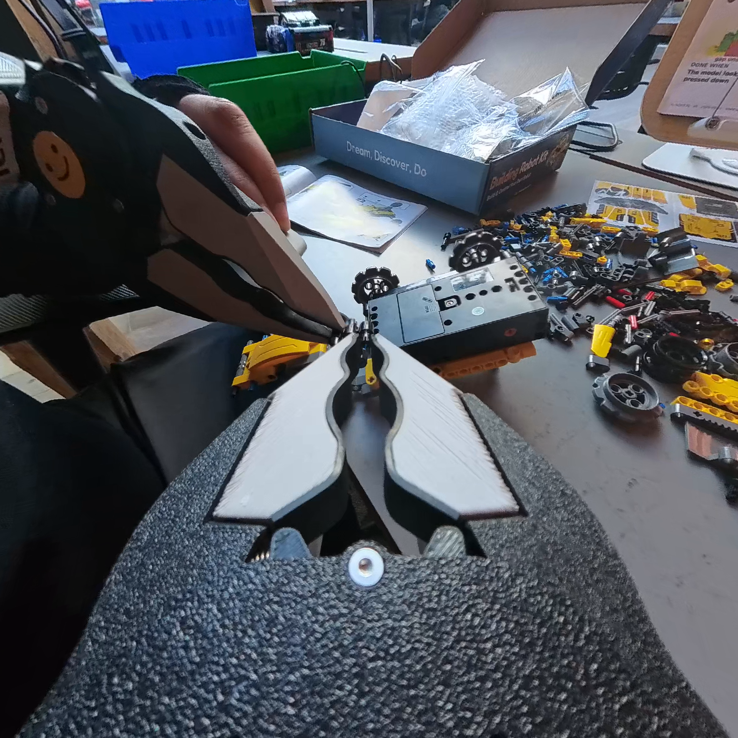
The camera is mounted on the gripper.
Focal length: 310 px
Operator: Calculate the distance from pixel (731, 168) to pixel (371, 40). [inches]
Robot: Around 121.8 inches
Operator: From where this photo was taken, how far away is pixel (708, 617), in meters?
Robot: Around 0.143 meters
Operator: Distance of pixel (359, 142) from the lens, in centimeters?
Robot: Around 43.6 centimeters
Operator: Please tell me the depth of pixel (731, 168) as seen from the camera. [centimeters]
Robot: Around 43.4 centimeters
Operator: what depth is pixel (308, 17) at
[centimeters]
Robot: Around 78.5 centimeters
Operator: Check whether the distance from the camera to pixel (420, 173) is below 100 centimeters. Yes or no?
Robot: Yes
